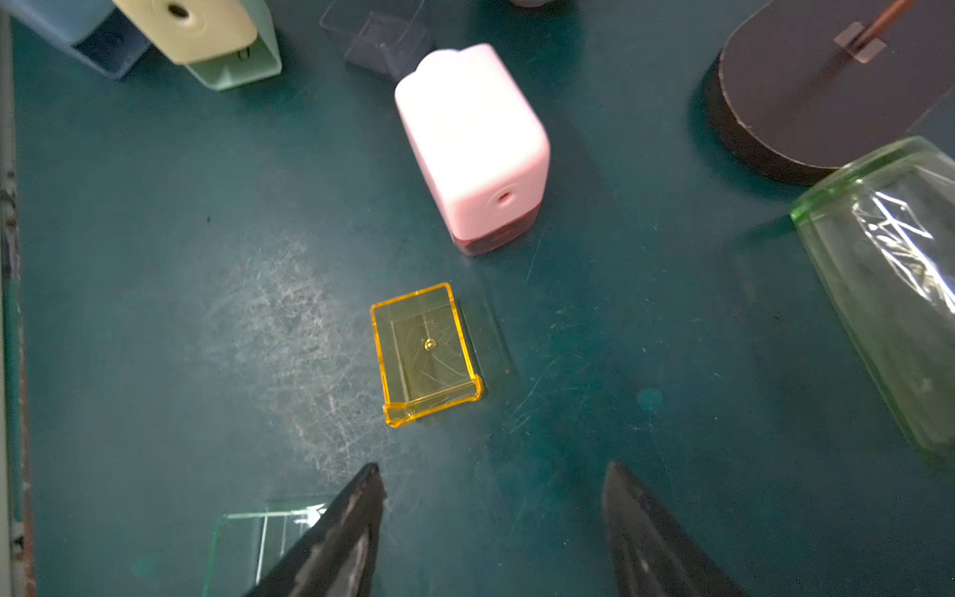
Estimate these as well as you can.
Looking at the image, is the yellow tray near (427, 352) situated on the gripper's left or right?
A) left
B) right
A)

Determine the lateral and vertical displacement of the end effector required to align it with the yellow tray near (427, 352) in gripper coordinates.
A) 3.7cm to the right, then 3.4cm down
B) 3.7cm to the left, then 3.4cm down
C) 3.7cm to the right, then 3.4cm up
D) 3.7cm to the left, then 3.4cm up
B)

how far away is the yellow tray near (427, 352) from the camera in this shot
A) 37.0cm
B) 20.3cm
B)

